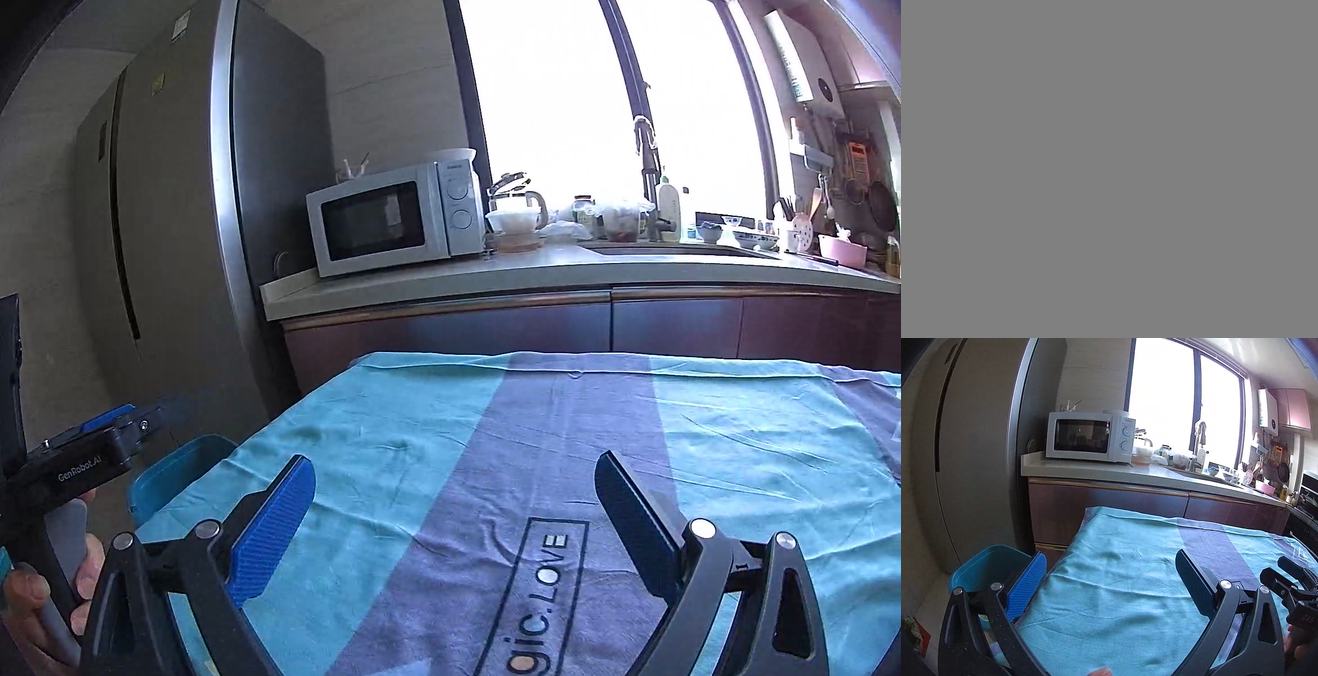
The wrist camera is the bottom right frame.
Find the real distance, not the image one, between pixel (1010, 426) and the teal plastic bin @ (986, 567). My estimate is 45.8cm.
Find the real distance, not the image one, between pixel (1156, 465) and pixel (996, 478). My estimate is 99.3cm.
Find the real distance, not the image one, between pixel (1227, 467) and pixel (1087, 556). My estimate is 175.0cm.
Find the real distance, not the image one, between pixel (1149, 538) and pixel (1039, 608). My estimate is 26.3cm.
Check whether the distance from the camera to the teal plastic bin @ (986, 567) is below 45cm. Yes.
Camera-to-pixel (996, 478) range? It's 48.0cm away.
Please tell me the depth of pixel (1156, 465) as seen from the camera. Maybe 109.9cm.
